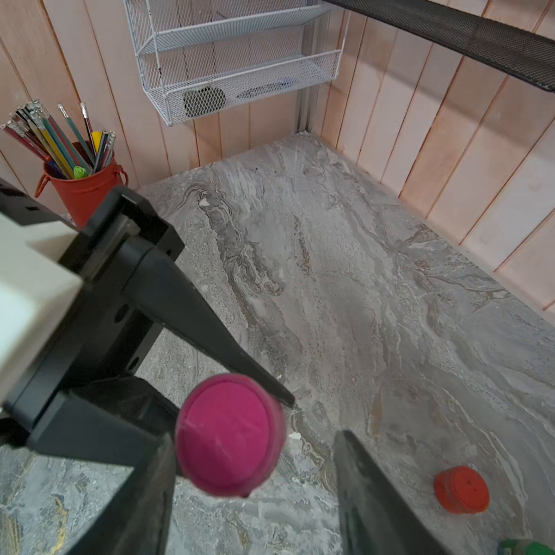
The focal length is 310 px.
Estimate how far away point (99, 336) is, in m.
0.11
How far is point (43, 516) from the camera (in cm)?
29.4
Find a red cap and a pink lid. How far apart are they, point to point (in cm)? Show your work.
Red cap: pixel (459, 484), depth ≈ 28.1 cm
Pink lid: pixel (215, 459), depth ≈ 9.5 cm
Offset across the image ≈ 23.3 cm
Depth offset = 28.1 - 9.5 = 18.6 cm
Total distance = √(offset across the image² + depth offset²) = √(23.3² + 18.6²) = 29.8 cm
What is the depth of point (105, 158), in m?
0.43
